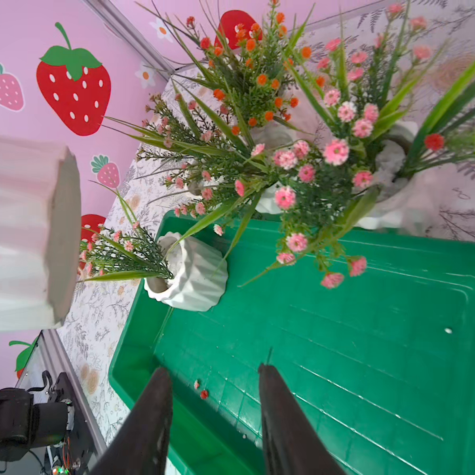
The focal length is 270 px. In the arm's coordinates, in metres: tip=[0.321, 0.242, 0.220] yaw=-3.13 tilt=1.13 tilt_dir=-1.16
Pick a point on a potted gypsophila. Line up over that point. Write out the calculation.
Potted gypsophila: pixel (179, 266)
Going straight down, the gripper lands at: (361, 394)
Error right in the picture ≈ -0.171 m
Error up in the picture ≈ 0.136 m
Picture right, in the arm's axes = (cos(yaw), sin(yaw)) = (cos(-3.13), sin(-3.13)) = (-1.000, -0.012)
Picture up, in the arm's axes = (-sin(yaw), cos(yaw)) = (0.012, -1.000)
Move = error right · picture right + error up · picture up = -0.171 · (-1.000, -0.012) + 0.136 · (0.012, -1.000) = (0.173, -0.134) m
Target = tip + move = (0.321, 0.242) + (0.173, -0.134) = (0.494, 0.108) m
Distance to move = √(0.173² + (-0.134)²) = 0.219 m
Lined up already (within 0.02 m)? 0.219 ≥ 0.02, so no
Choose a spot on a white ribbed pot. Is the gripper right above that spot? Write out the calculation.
White ribbed pot: pixel (195, 289)
Going straight down, the gripper lands at: (361, 394)
Error right in the picture ≈ -0.153 m
Error up in the picture ≈ 0.106 m
Picture right, in the arm's axes = (cos(yaw), sin(yaw)) = (cos(-3.13), sin(-3.13)) = (-1.000, -0.012)
Picture up, in the arm's axes = (-sin(yaw), cos(yaw)) = (0.012, -1.000)
Move = error right · picture right + error up · picture up = -0.153 · (-1.000, -0.012) + 0.106 · (0.012, -1.000) = (0.154, -0.104) m
Target = tip + move = (0.321, 0.242) + (0.154, -0.104) = (0.475, 0.138) m
Distance to move = √(0.154² + (-0.104)²) = 0.186 m
Lined up (within 0.02 m)? 0.186 ≥ 0.02, so no
